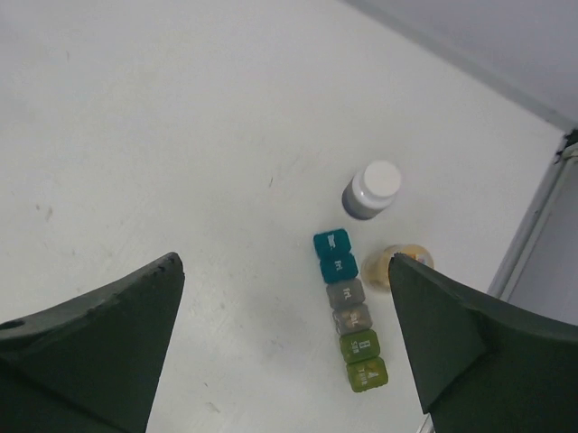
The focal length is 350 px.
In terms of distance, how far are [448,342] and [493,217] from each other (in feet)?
1.336

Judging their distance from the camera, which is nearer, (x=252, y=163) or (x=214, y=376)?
(x=214, y=376)

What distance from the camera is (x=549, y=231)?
44.4 centimetres

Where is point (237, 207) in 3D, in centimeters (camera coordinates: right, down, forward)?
(-6.5, -1.3, 42.6)

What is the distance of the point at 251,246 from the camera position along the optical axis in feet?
1.367

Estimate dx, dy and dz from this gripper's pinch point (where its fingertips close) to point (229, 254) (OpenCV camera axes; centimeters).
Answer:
(-7.0, 2.4, 26.4)

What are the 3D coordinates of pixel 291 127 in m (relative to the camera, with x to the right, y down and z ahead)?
(0.001, -0.118, 0.454)

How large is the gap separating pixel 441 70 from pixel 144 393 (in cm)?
52.6

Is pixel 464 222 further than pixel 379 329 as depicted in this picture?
Yes

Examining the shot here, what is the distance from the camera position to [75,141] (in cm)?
43.6

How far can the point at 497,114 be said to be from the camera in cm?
47.5

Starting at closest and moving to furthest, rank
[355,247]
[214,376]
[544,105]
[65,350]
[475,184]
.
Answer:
1. [65,350]
2. [214,376]
3. [355,247]
4. [475,184]
5. [544,105]

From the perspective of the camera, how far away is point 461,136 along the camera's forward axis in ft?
1.523

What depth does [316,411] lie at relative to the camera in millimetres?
379

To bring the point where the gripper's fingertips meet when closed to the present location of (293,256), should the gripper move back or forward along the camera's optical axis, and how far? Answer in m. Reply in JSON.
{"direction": "forward", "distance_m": 0.267}

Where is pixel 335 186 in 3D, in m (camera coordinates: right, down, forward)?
(0.056, -0.041, 0.439)

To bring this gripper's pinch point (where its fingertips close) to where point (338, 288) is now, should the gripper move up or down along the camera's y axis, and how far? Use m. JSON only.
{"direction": "down", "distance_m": 0.059}

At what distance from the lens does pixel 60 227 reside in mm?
410

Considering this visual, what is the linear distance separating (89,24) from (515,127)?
59.6cm

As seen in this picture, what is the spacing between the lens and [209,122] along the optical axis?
45.0 cm

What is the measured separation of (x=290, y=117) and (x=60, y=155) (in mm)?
291

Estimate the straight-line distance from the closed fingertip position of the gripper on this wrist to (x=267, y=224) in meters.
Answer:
0.276

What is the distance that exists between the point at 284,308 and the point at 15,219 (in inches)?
13.13

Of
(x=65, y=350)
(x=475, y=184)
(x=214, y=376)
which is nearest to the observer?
(x=65, y=350)

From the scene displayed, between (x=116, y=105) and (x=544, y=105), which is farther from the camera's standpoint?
(x=544, y=105)

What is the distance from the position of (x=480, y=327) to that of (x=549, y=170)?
0.498 meters

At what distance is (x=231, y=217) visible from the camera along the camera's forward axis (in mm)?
423
